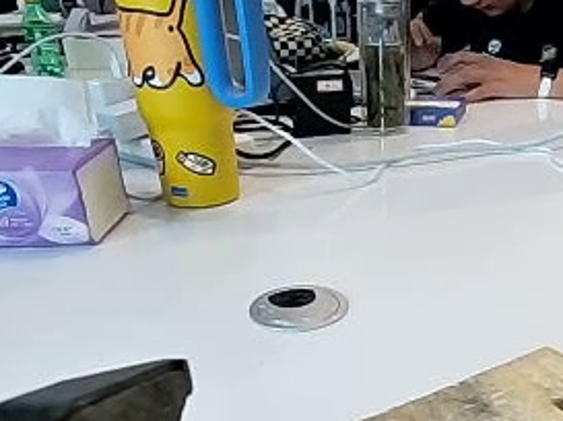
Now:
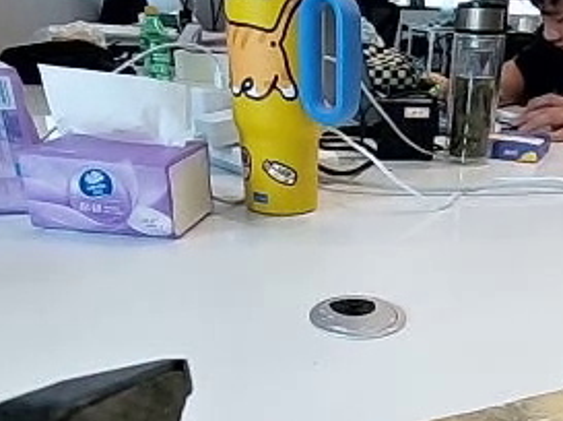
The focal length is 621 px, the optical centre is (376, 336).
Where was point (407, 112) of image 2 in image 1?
[320, 86]
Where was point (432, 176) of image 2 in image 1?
[353, 150]
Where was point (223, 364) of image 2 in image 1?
hidden
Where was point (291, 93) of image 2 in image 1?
[197, 79]
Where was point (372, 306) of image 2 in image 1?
[312, 295]
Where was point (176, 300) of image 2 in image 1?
[105, 312]
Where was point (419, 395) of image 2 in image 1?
[371, 381]
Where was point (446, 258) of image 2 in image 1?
[379, 235]
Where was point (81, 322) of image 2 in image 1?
[5, 350]
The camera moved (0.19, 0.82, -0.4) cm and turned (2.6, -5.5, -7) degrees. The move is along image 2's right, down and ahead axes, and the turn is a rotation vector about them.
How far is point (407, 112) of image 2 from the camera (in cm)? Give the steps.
Same point in image 1: (320, 86)
Lens distortion: small
Corrected for the turn = (320, 86) rotated by (-2.6, 5.5, 7) degrees = (409, 117)
Shift in y = 117 - 112 = 5 px, too small to triangulate
Depth by eye: about 79.3 cm
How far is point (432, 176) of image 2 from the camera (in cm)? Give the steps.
Same point in image 1: (353, 150)
Lens distortion: small
Corrected for the turn = (353, 150) rotated by (-2.6, 5.5, 7) degrees = (433, 182)
Shift in y = 182 - 176 = 6 px, too small to triangulate
Depth by eye: about 74.0 cm
